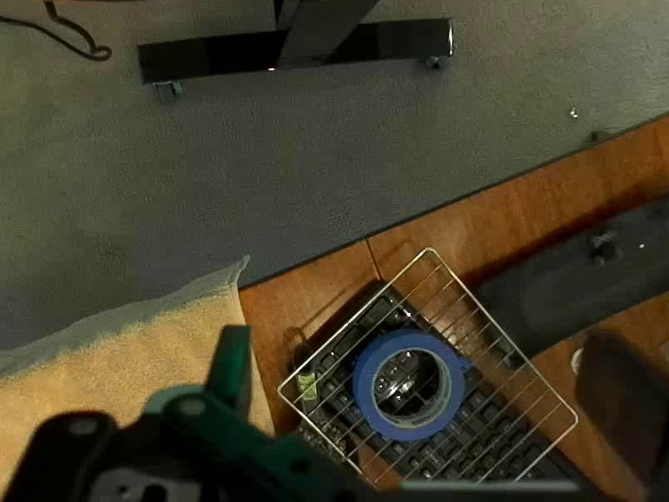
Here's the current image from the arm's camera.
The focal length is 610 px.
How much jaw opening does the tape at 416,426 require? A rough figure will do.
To fit around the tape at 416,426, the fingers should spread 109 millimetres.
